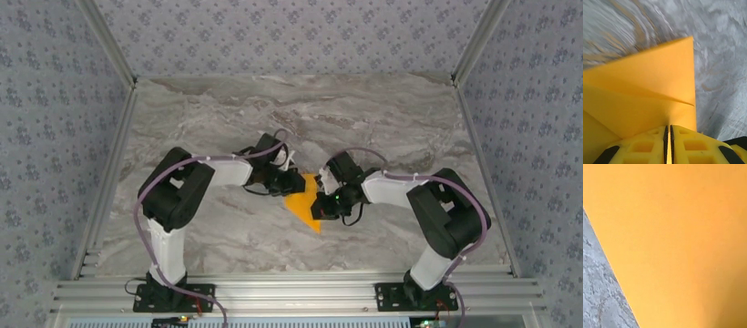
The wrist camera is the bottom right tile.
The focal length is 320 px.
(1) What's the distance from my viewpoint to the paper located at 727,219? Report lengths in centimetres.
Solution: Approximately 7.5 cm.
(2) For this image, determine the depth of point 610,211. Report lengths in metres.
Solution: Approximately 0.108 m.
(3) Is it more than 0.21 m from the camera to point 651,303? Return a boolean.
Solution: False
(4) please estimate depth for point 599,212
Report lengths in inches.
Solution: Approximately 4.4 in.
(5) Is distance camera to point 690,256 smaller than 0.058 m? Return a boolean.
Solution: False
